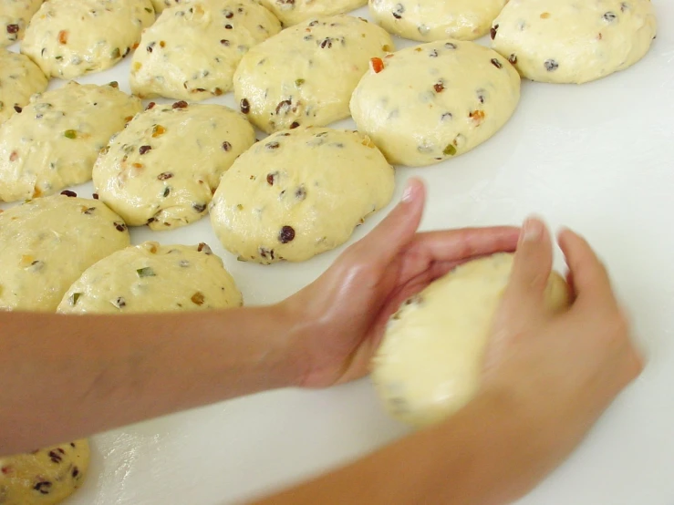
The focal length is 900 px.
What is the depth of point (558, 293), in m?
0.563
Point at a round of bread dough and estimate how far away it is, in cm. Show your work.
Position in the image: (446, 341)
Endpoints: (388, 410), (512, 255)
Size in pixels = √((512 - 388)² + (410 - 255)²) = 198 px
True size ≈ 12.5 cm
Depth = focal length · true size / size in pixels = 900 · 12.5 / 198 = 56.8 cm
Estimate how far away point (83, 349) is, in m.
0.537
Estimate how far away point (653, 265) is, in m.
0.619
